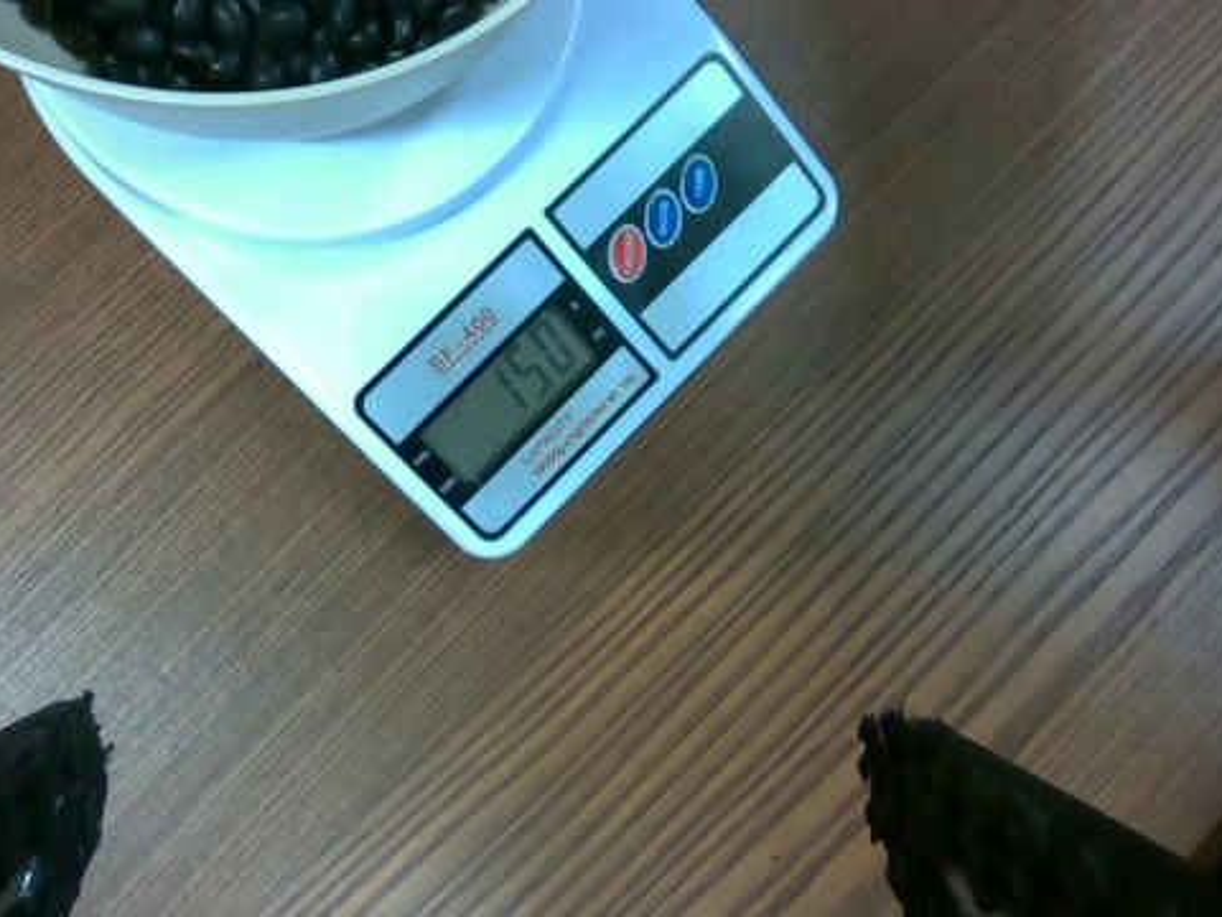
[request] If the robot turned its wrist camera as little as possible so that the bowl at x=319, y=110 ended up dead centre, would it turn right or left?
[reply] left
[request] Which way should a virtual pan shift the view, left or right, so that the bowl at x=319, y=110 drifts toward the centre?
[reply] left
